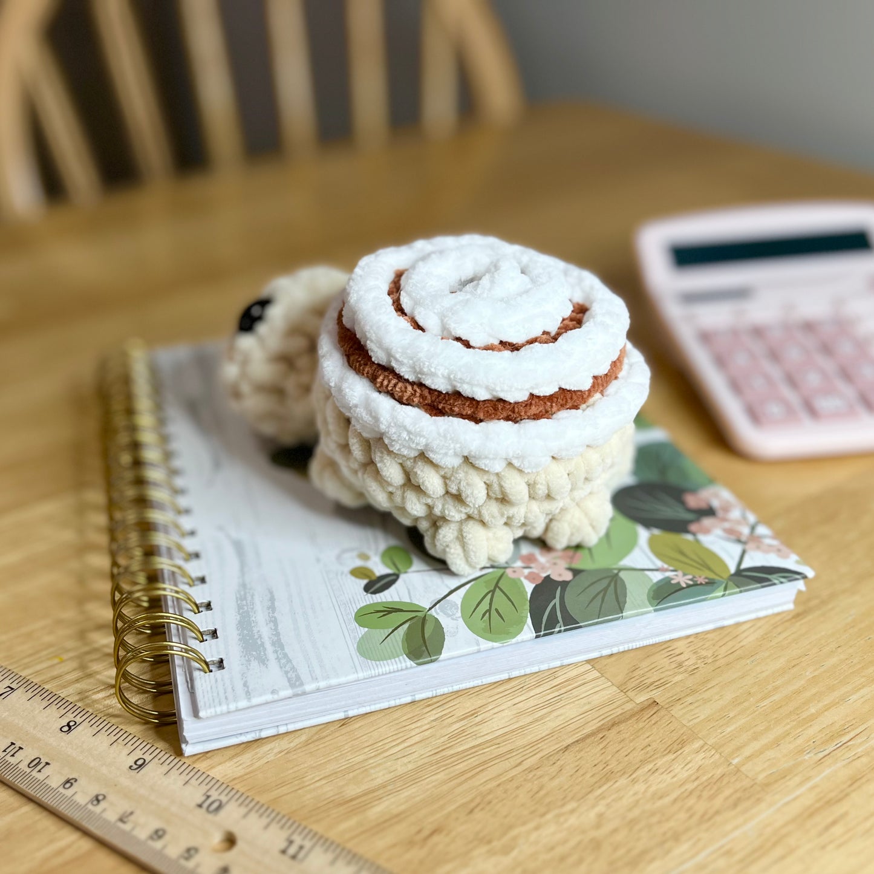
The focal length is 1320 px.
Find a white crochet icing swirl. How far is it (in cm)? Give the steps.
Location: (481, 434)
Edge pixels: (335, 400), (631, 421)
Size in the image = √((631 − 335)² + (421 − 400)²) = 297 px
Actual size ≈ 9.5 cm
Distance = focal length × actual size ÷ size in the image = 1320 × 9.5 ÷ 297 = 42.2 cm
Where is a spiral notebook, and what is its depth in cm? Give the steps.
Location: (371, 580)
Edge pixels: (115, 559), (791, 596)
Size in the image = √((791 − 115)² + (596 − 559)²) = 677 px
Actual size ≈ 23.3 cm
Distance = focal length × actual size ÷ size in the image = 1320 × 23.3 ÷ 677 = 45.4 cm
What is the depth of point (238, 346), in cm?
50.4
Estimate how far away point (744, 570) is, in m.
0.455
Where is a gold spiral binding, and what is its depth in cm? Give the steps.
Location: (145, 536)
Edge pixels: (129, 343), (161, 723)
Size in the image = √((161 − 129)² + (723 − 343)²) = 381 px
Actual size ≈ 13.9 cm
Distance = focal length × actual size ÷ size in the image = 1320 × 13.9 ÷ 381 = 48.2 cm
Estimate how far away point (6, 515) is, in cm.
51.5
